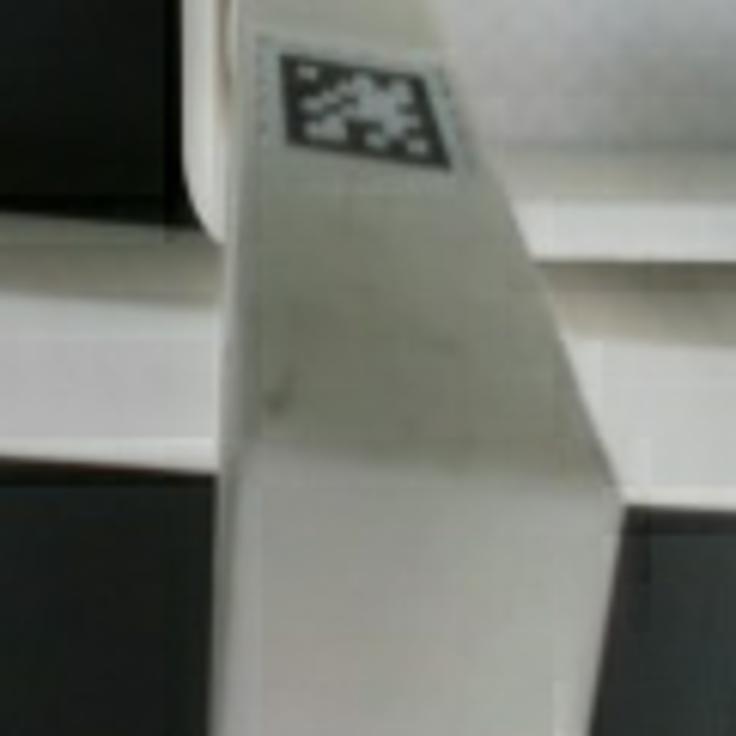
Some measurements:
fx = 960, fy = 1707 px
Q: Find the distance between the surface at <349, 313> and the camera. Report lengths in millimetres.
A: 92
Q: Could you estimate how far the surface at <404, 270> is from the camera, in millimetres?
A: 100
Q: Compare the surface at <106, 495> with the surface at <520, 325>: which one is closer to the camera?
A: surface at <520, 325>
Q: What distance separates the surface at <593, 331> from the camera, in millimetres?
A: 207
